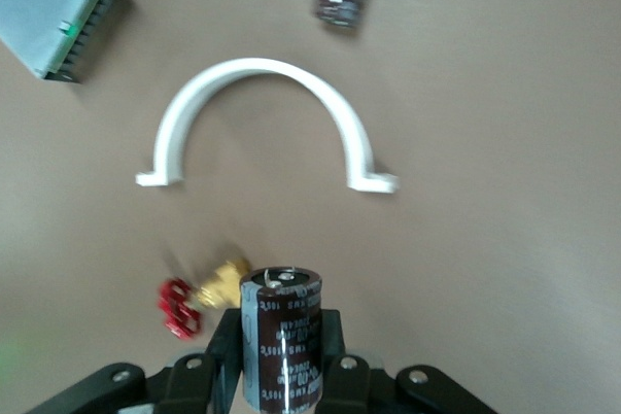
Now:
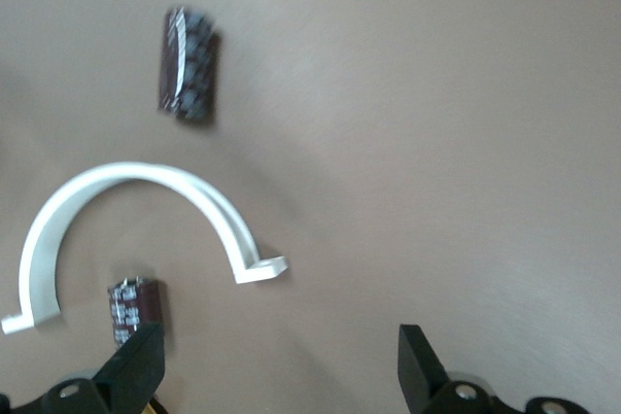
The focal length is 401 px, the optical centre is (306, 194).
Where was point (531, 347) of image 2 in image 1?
[599, 303]
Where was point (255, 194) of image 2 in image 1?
[382, 112]
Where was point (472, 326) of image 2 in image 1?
[549, 273]
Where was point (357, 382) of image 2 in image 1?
[430, 294]
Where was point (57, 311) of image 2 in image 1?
[181, 177]
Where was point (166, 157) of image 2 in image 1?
[305, 59]
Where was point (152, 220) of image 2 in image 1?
[280, 116]
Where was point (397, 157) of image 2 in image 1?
[529, 105]
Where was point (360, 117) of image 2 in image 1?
[505, 60]
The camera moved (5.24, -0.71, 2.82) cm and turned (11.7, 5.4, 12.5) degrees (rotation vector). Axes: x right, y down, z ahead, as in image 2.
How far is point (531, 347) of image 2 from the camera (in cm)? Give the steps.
Same point in image 1: (599, 303)
Lens distortion: small
Without the rotation = (599, 303) rotated by (-11.7, -5.4, -12.5) degrees = (585, 322)
Disparity in x = 585 − 531 = 54 px
Pixels from centre = 585 − 306 = 279 px
Depth = (focal length × move right − pixels from centre × move ahead) ÷ disparity = (401 × 5.24 − 279 × 2.82) ÷ 54 = (2101.24 − 786.78) ÷ 54 = 1314.46 ÷ 54 = 24.3 cm
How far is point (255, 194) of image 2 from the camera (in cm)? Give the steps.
Same point in image 1: (382, 112)
Lens distortion: small
Without the rotation = (382, 112) rotated by (-11.7, -5.4, -12.5) degrees = (332, 185)
Disparity in x = 332 − 255 = 77 px
Pixels from centre = 332 − 306 = 26 px
Depth = (focal length × move right − pixels from centre × move ahead) ÷ disparity = (401 × 5.24 − 26 × 2.82) ÷ 77 = (2101.24 − 73.32) ÷ 77 = 2027.92 ÷ 77 = 26.3 cm
